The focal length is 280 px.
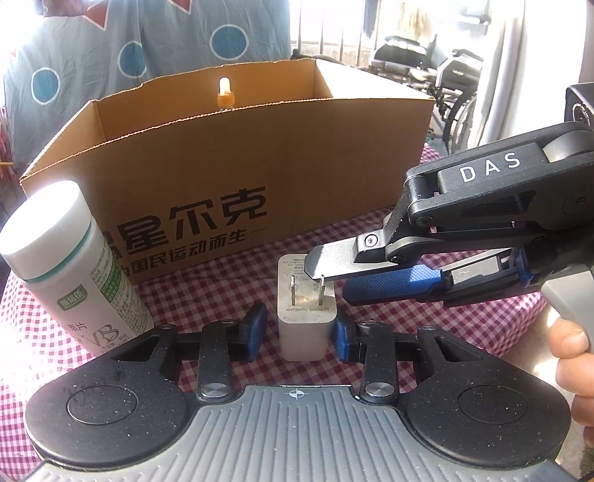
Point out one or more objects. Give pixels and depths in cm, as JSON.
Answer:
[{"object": "pink-and-white checked cloth", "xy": [460, 322], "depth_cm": 16.0}, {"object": "plain brown corrugated cardboard box", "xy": [238, 163], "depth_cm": 15.3}, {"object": "white charger", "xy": [307, 319], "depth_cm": 11.3}, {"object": "white plastic bottle", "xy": [71, 267], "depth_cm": 8.1}]

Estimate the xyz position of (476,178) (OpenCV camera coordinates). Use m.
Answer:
(0.052, -0.019, 0.068)

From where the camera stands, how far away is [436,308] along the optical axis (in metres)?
0.169

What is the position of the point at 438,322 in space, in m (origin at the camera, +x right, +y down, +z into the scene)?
(0.092, 0.051, 0.161)

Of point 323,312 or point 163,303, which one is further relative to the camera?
point 163,303

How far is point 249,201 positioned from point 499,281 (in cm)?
15.5

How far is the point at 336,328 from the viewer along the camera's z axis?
113mm

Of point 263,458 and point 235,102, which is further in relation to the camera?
point 235,102

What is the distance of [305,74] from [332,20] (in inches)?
56.74

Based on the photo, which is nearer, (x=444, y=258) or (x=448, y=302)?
(x=448, y=302)

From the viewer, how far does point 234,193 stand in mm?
166

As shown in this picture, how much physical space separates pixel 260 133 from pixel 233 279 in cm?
9.7

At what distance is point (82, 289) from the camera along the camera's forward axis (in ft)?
0.291

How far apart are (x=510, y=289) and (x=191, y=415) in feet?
0.509

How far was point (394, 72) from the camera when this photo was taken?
41.26 inches

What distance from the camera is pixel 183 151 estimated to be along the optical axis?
0.436ft

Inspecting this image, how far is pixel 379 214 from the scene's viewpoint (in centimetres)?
23.8

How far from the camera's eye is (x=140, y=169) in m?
0.127
